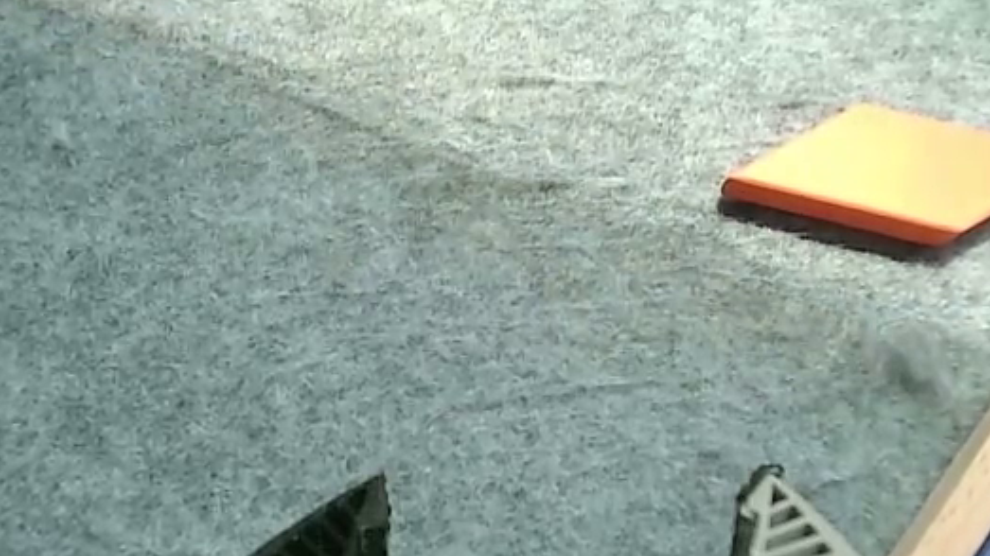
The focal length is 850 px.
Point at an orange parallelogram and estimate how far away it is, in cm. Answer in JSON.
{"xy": [901, 176], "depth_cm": 17.9}
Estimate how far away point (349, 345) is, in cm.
18.3
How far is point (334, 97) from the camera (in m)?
0.197
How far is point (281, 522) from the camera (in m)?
0.174
